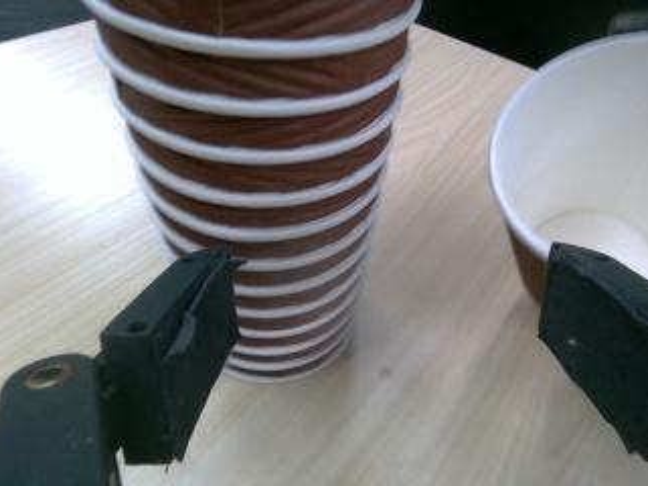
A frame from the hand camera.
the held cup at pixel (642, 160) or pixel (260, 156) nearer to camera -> Pixel (260, 156).
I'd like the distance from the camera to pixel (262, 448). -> ~191mm.
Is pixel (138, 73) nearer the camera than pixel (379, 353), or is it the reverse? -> Pixel (138, 73).
